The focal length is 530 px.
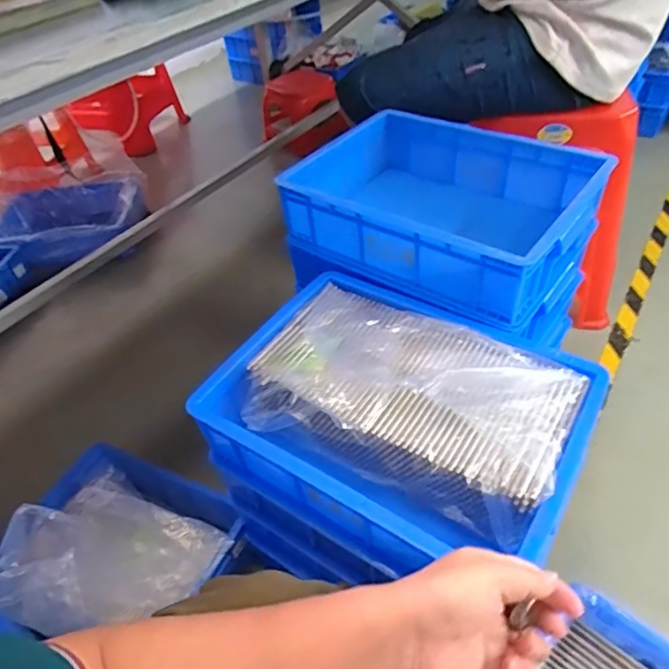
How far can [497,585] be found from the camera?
0.334 metres

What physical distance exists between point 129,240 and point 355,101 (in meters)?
0.777

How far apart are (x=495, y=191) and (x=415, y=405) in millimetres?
456

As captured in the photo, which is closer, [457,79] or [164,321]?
[457,79]

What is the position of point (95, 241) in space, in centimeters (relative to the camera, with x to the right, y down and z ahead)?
(-69.1, -26.9, 153.6)

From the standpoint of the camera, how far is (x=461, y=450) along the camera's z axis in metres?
0.574

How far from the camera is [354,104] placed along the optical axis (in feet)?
3.237

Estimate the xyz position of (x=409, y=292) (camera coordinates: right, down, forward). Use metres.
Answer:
(0.108, -0.060, 0.761)

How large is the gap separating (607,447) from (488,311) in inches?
21.64

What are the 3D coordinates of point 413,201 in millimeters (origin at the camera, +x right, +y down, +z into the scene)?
(144, -242, 966)

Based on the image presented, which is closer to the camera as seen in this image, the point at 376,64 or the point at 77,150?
the point at 376,64

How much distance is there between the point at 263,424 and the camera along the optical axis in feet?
2.202

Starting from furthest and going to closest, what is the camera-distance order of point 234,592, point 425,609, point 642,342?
point 642,342 → point 234,592 → point 425,609

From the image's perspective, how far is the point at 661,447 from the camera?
3.354 ft

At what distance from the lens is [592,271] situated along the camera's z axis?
44.49 inches

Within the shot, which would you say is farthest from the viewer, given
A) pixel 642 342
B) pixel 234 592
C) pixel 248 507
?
pixel 642 342

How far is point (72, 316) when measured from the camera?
1402 mm

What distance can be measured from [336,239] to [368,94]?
1.131 feet

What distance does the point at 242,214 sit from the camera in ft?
5.325

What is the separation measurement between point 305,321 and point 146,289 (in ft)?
3.032

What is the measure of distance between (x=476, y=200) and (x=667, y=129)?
1.398 meters

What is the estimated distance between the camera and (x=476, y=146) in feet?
2.906

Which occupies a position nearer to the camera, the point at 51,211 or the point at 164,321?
the point at 164,321
